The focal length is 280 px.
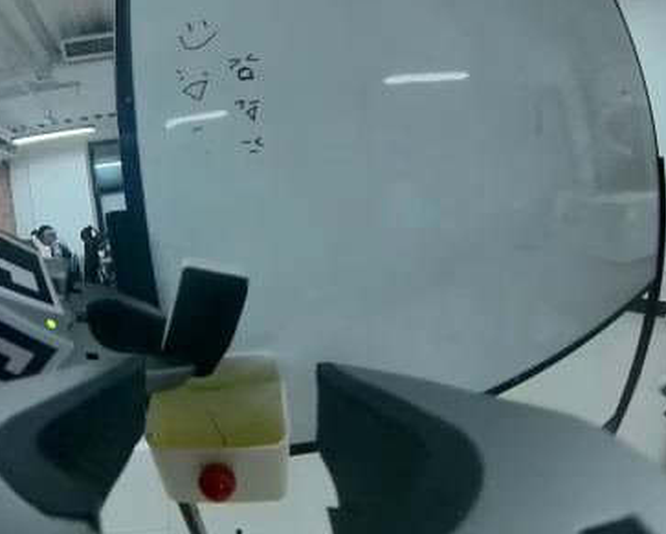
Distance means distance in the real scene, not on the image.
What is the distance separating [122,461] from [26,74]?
306.1 centimetres

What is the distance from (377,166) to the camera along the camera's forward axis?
284mm

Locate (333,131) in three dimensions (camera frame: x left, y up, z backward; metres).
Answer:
(-0.006, 0.134, -0.262)

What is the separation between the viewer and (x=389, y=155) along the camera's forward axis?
0.938ft

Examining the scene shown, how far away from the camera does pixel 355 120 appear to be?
267mm

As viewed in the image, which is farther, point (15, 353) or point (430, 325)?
point (430, 325)

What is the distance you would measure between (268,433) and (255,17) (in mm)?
397

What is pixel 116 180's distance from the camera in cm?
246.4

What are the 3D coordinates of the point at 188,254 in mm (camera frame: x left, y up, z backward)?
(137, 10, -241)

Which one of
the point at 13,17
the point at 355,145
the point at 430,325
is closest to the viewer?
the point at 355,145

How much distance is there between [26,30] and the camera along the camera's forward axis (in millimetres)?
730

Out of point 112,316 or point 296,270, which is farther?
point 296,270

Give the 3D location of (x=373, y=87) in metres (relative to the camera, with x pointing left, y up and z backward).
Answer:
(-0.054, 0.185, -0.267)

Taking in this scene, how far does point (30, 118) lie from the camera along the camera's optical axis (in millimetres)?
1706

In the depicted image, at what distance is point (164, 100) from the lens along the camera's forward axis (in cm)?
20.2

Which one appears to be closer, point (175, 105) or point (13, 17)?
point (175, 105)

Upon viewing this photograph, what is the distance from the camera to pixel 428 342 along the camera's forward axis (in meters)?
0.347

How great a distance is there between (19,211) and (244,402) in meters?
4.350

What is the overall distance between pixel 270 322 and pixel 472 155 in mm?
299

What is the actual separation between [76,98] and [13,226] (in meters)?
2.167

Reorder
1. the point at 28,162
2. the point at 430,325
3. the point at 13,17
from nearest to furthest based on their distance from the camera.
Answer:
1. the point at 430,325
2. the point at 13,17
3. the point at 28,162

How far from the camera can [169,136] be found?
0.696 feet

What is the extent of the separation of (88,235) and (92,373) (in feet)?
9.961
